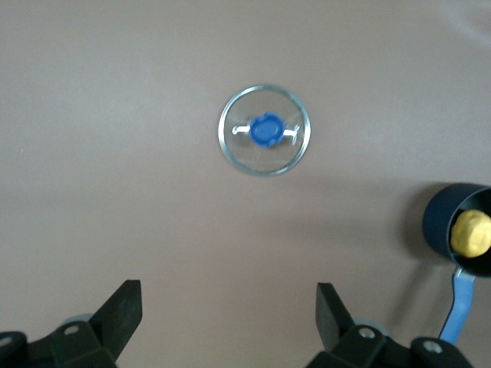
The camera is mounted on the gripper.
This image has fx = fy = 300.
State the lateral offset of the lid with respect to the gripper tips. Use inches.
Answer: right 1.6 inches
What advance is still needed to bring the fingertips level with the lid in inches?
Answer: 14.5 inches
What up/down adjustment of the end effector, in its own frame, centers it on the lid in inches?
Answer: up 5.6 inches
